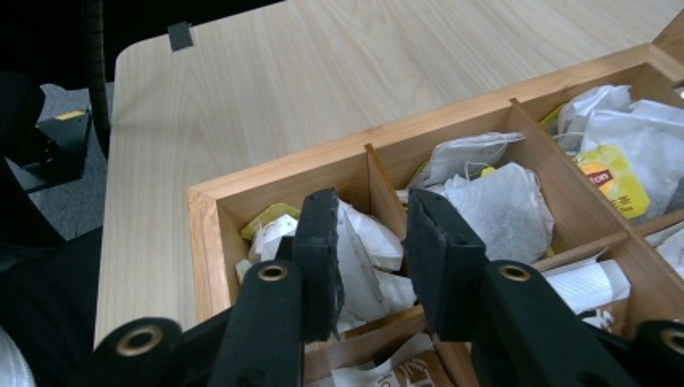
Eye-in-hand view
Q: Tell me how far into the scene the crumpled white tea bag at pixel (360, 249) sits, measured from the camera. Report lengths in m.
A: 0.119
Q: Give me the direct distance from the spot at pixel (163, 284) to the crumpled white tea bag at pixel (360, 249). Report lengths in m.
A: 0.147
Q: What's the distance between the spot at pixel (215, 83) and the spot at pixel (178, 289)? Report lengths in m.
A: 0.184
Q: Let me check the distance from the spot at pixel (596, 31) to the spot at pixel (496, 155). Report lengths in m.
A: 0.233
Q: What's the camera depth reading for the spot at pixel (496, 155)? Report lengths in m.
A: 0.152
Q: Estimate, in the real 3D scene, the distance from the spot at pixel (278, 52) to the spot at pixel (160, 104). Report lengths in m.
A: 0.112
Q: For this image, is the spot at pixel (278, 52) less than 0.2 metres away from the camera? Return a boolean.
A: False
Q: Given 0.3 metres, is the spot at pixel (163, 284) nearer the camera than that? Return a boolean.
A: True
